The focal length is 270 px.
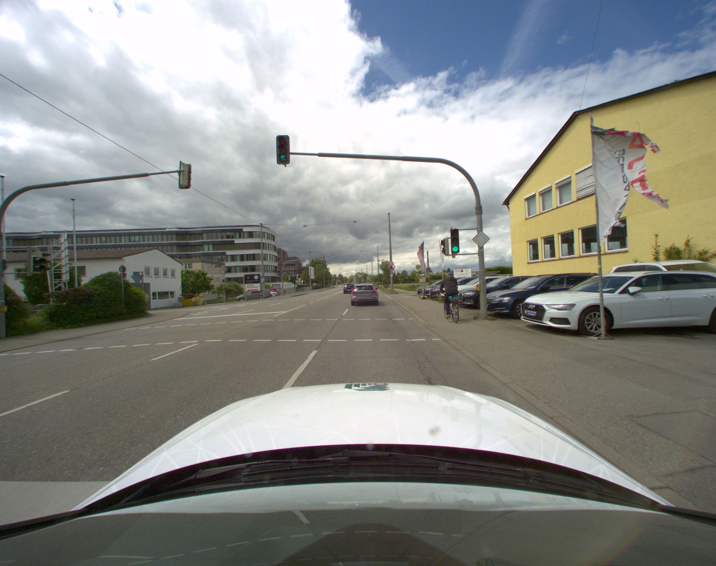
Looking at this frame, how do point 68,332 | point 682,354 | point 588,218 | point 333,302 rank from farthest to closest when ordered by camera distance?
1. point 333,302
2. point 588,218
3. point 68,332
4. point 682,354

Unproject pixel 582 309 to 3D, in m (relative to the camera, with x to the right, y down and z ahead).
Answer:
(5.06, 0.64, 6.18)

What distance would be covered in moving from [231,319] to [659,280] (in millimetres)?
15725

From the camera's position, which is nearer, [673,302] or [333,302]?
[673,302]

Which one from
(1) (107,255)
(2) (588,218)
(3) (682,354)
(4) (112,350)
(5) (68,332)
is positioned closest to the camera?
(3) (682,354)

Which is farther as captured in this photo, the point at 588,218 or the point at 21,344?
the point at 588,218

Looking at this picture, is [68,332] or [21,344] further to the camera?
[68,332]

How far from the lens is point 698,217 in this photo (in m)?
10.5

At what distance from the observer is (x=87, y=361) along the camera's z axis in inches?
237

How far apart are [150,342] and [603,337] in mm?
11759

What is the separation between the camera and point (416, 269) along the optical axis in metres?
19.4

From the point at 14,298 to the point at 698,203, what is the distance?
2685cm

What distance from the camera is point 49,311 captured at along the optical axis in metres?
11.8

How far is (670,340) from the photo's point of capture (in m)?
5.62

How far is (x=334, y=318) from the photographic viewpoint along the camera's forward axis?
11.9m

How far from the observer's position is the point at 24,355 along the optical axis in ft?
24.4

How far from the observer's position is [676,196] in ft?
36.8

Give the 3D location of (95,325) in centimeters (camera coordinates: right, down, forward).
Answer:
(-1299, 211, 1299)

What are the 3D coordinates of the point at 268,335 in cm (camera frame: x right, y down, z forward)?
(-285, 162, 811)

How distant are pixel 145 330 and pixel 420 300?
14795 millimetres

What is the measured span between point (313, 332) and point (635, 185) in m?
8.39

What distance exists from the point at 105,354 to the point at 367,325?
7171 millimetres

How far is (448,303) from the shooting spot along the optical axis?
30.9 feet
